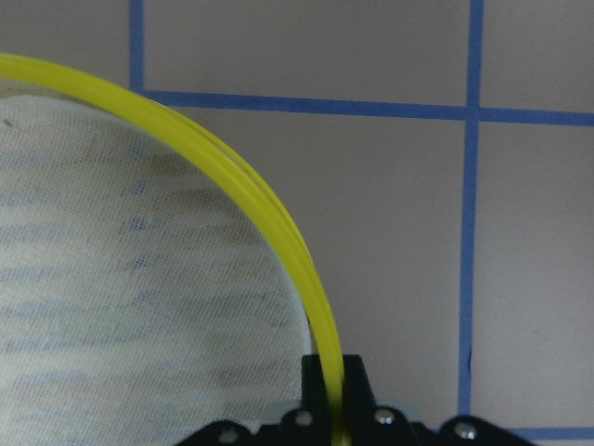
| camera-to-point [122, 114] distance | 11cm |
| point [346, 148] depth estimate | 30cm |
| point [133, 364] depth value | 18cm |
